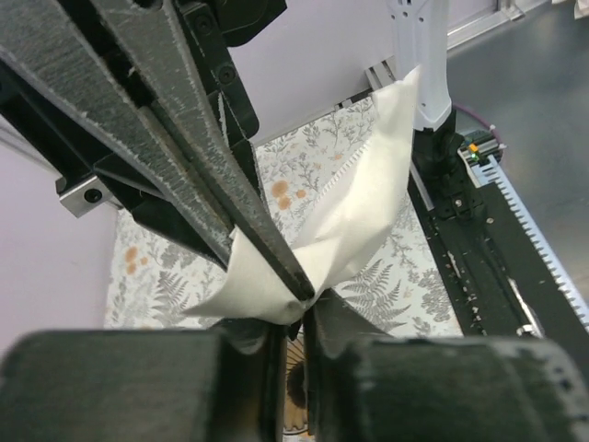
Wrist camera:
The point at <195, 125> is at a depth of 8.2 cm.
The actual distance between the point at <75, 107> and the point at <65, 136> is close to 3.9 cm.
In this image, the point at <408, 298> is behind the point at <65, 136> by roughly 44.3 cm.
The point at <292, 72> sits 76.7 cm from the camera.
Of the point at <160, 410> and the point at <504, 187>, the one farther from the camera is the point at <504, 187>.
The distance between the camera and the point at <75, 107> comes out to 7.8 cm.
